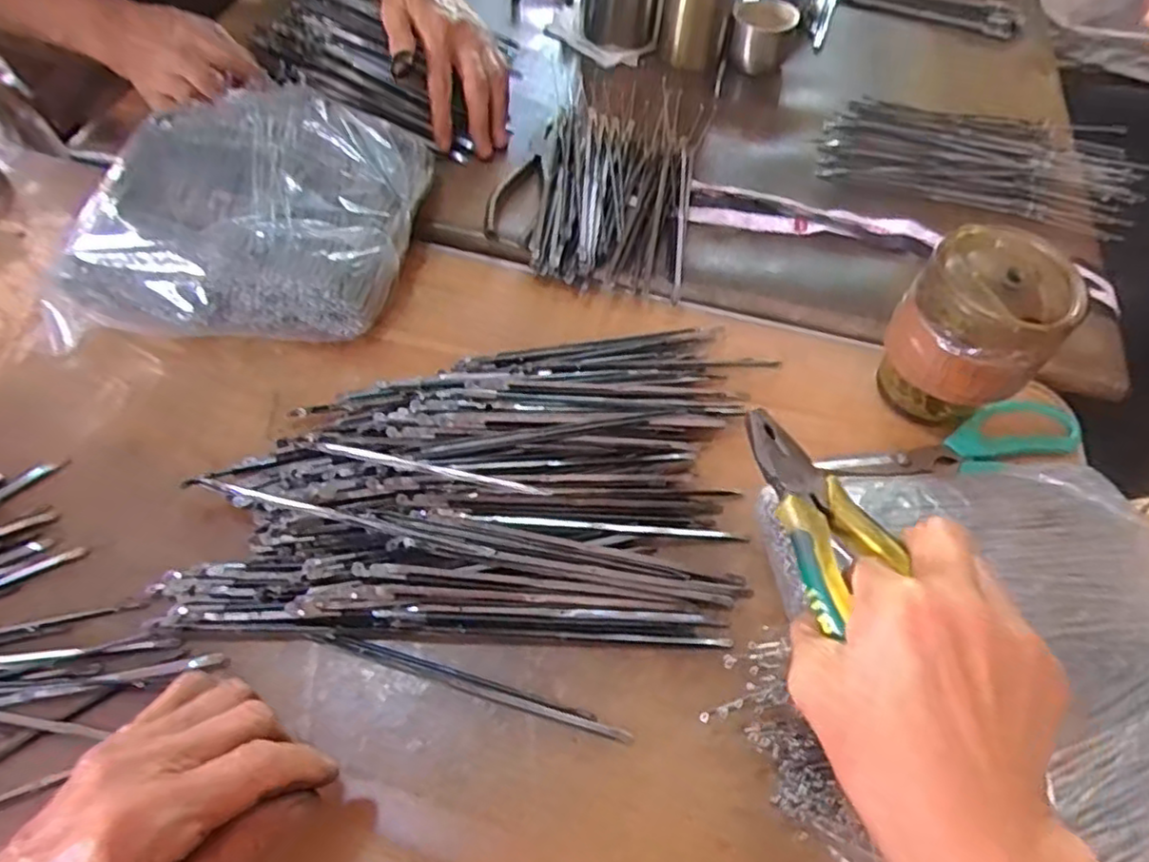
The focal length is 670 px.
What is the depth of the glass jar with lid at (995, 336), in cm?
41.8
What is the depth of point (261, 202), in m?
0.456
